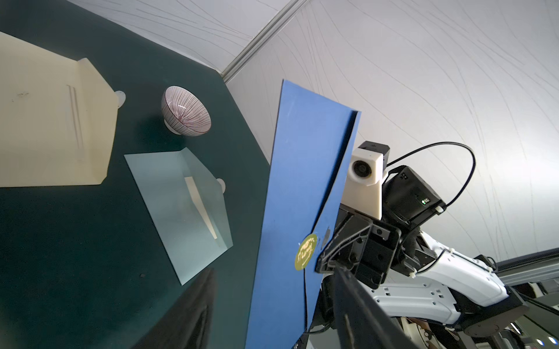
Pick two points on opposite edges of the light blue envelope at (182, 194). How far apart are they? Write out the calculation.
Actual size: about 22.0 cm
Opposite edges: (164, 152), (212, 261)
Size in the image = sqrt((212 - 164)^2 + (261 - 152)^2) = 119 px
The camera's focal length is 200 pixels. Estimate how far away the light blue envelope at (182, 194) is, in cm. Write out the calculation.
Distance from the camera = focal length * actual size / size in the image = 200 * 22.0 / 119 = 37.0 cm
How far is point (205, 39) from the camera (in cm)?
66.8
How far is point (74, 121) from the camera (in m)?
0.288
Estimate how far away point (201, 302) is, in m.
0.080
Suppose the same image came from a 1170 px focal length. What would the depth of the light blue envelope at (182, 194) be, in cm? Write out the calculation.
Distance from the camera = focal length * actual size / size in the image = 1170 * 22.0 / 119 = 216.3 cm
